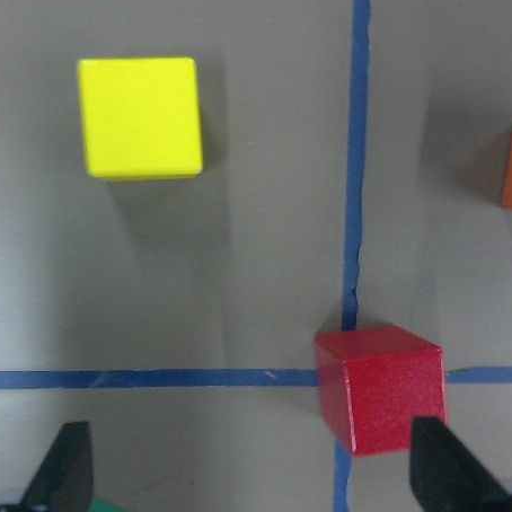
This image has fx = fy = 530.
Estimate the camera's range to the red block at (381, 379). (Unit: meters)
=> 0.250 m.
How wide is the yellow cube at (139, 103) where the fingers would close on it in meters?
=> 0.051 m.
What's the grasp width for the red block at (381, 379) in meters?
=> 0.066 m.
